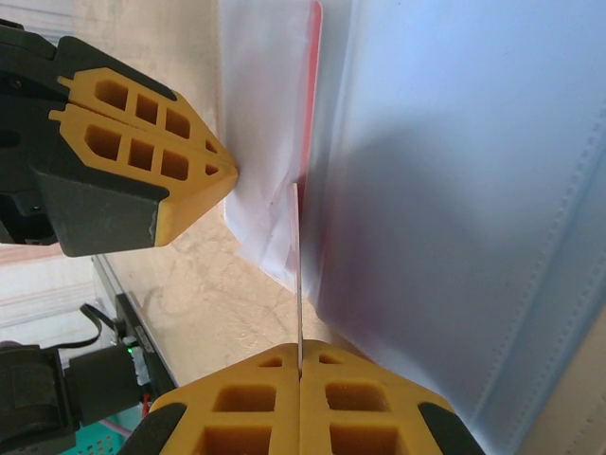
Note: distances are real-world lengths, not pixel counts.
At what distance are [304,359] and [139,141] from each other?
0.088 m

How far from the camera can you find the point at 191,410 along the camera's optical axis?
0.203 ft

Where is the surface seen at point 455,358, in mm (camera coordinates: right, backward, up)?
(39, -92, -33)

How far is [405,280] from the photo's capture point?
98 millimetres

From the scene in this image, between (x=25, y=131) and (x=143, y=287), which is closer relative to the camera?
(x=25, y=131)

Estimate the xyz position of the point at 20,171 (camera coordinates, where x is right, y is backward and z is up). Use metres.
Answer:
(-0.078, -0.103, 0.015)

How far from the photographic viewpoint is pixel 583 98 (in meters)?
0.061

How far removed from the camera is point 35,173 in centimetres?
9.9

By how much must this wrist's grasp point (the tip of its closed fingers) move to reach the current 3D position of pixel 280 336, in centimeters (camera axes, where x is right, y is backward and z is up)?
(-0.9, -6.9, -1.5)

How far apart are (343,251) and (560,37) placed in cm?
7.2

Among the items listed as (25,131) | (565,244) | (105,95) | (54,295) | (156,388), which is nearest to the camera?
(565,244)

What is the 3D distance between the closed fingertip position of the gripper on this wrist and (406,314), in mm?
30

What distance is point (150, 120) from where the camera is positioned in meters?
0.138

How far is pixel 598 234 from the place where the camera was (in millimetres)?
62

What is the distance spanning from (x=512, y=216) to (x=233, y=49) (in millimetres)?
121

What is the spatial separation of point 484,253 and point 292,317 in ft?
0.298

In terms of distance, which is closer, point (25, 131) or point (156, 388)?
point (25, 131)

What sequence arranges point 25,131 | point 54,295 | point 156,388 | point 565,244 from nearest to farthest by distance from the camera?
point 565,244, point 25,131, point 156,388, point 54,295

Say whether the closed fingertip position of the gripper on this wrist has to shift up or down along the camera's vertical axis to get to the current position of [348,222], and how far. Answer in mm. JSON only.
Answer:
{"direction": "up", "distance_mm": 35}

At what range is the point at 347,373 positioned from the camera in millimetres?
75

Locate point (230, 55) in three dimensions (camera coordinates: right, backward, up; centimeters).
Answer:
(-2.8, -15.0, 6.9)

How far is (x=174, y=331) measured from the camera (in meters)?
0.296

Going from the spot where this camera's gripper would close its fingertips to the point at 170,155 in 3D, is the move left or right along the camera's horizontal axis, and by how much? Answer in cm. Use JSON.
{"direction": "left", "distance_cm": 4.6}

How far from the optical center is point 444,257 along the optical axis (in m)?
0.088

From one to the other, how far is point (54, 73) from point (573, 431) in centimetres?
15.9
